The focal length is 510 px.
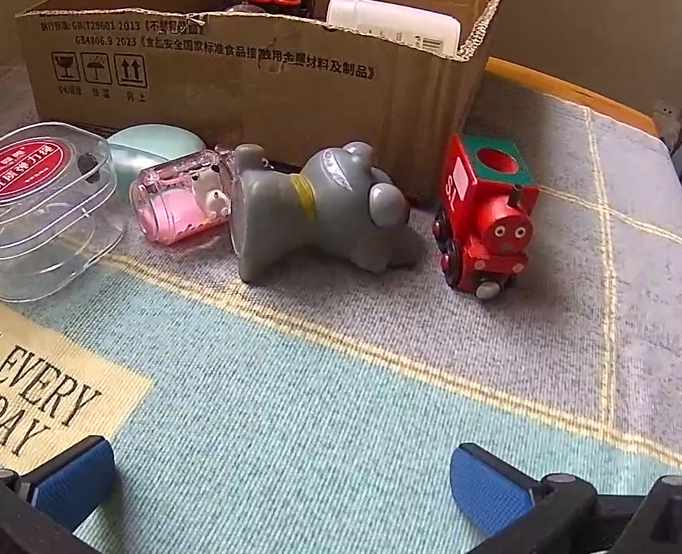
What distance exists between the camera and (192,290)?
0.20 metres

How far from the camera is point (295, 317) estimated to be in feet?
0.63

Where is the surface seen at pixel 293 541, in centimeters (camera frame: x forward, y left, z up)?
(13.1, 1.2, -7.3)

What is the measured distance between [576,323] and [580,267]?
0.127 ft

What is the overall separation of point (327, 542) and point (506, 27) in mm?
1404

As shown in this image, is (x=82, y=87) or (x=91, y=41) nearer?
(x=91, y=41)

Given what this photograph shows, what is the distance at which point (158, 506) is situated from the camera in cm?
13.3

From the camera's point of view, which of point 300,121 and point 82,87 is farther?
point 82,87

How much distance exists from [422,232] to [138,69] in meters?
0.17

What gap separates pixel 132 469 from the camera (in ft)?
0.46

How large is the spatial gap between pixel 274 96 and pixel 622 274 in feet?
0.62

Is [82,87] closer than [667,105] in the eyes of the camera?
Yes

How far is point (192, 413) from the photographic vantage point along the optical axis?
158mm

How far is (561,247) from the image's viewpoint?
0.24 meters

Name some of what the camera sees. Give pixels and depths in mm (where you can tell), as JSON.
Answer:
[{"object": "cardboard box", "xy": [273, 75], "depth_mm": 225}, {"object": "toy animal", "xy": [322, 208], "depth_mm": 193}, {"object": "blanket", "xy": [301, 403], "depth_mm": 165}, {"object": "toy train", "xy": [487, 214], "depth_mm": 187}, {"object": "clear plastic case", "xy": [29, 208]}]

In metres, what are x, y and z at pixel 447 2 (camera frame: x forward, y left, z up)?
(0.392, -0.094, 0.232)

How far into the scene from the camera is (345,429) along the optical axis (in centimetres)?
16.0

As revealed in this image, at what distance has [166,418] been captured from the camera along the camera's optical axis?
6.12 inches
